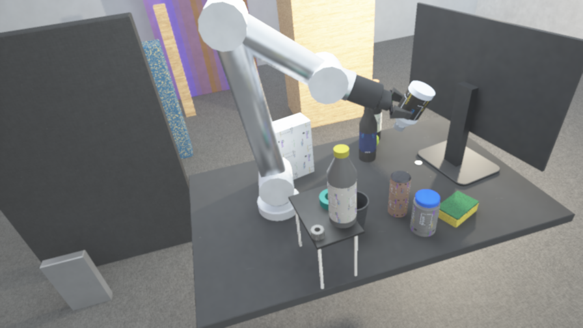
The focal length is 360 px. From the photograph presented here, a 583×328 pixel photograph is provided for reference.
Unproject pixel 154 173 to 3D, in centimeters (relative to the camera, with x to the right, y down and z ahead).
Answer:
(-62.6, 4.3, 162.6)

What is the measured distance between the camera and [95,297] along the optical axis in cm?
162.2

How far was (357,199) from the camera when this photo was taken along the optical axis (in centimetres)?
97.5

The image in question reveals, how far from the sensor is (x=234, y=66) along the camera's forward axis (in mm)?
801

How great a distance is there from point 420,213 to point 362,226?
15.4 cm

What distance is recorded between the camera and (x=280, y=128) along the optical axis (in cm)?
109.2

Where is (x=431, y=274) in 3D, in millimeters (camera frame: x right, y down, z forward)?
(627, 499, 1598)

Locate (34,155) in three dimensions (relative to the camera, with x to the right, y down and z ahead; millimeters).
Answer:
(-1041, -33, 1439)

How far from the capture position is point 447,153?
117.3 cm

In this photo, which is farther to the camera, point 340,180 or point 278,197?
point 278,197

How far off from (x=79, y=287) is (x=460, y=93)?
170.0 cm

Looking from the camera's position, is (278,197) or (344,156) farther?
(278,197)

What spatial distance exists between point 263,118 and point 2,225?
2192 millimetres

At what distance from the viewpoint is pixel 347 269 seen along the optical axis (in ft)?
2.911

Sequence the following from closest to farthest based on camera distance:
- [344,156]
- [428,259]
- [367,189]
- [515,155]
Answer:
1. [344,156]
2. [428,259]
3. [515,155]
4. [367,189]

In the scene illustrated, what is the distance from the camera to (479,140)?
2.411 metres

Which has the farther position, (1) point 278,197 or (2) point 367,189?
(2) point 367,189

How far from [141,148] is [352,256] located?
1.068m

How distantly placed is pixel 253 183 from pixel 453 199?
2.044 ft

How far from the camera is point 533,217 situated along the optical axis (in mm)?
964

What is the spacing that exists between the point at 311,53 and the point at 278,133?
0.290 metres

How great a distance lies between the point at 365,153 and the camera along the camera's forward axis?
4.014 ft

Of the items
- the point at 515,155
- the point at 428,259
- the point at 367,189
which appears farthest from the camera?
the point at 367,189
